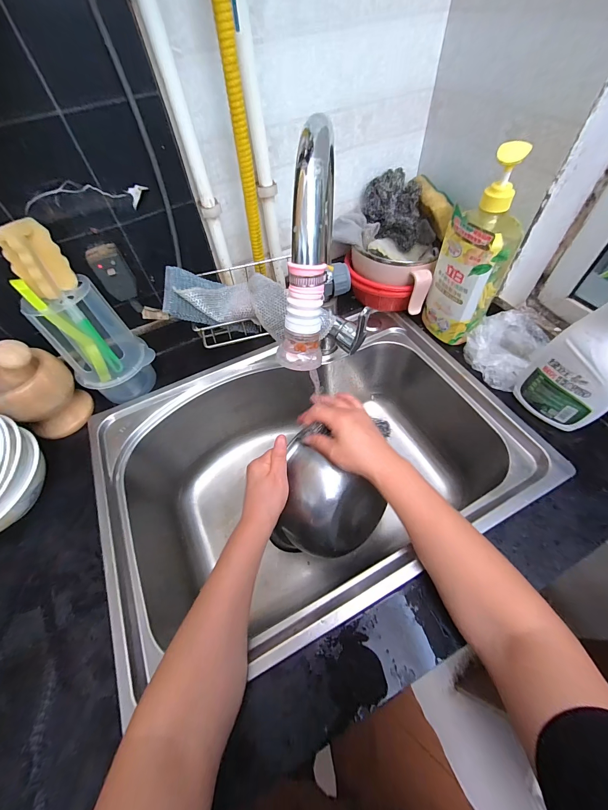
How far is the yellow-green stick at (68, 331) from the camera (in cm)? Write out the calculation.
Opposite edges: (15, 279), (110, 379)
Real span ≈ 18.9 cm
Span in pixels = √((110 - 15)² + (379 - 279)²) = 138 px
Focal length ≈ 310 px
Distance from the camera = focal length × real span / span in pixels = 310 × 18.9 / 138 = 42.5 cm
